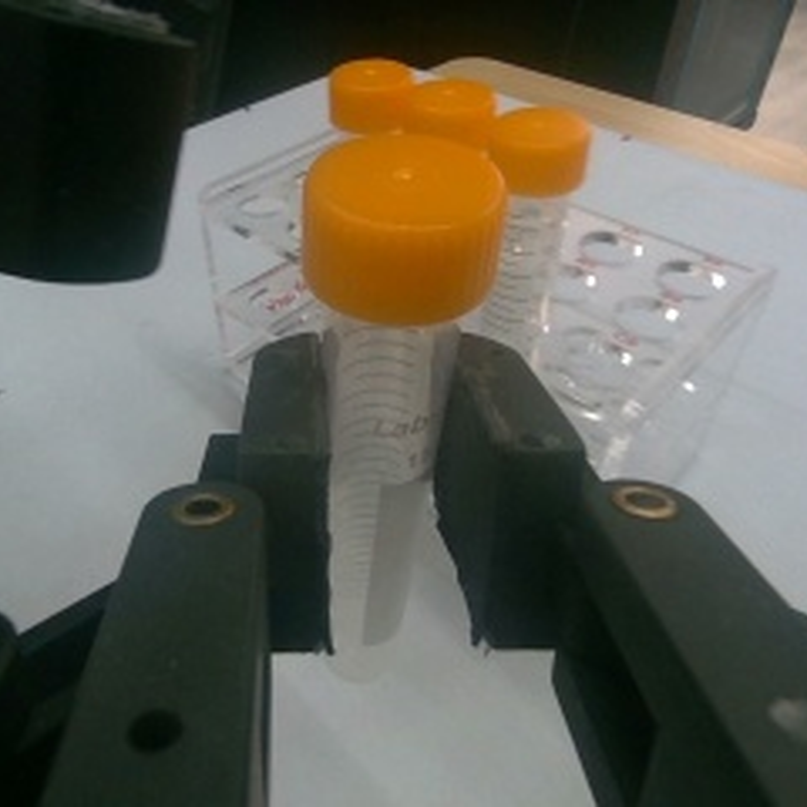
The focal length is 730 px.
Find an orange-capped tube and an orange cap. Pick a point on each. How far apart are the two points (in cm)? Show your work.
Orange-capped tube: at (371, 82), depth ≈ 17.2 cm
Orange cap: at (405, 196), depth ≈ 6.5 cm
Offset across the image ≈ 5.7 cm
Depth offset = 17.2 - 6.5 = 10.7 cm
Straight-line distance = √(offset across the image² + depth offset²) = √(5.7² + 10.7²) = 12.1 cm
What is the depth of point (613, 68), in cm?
131.3
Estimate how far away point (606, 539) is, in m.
0.064
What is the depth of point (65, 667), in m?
0.061
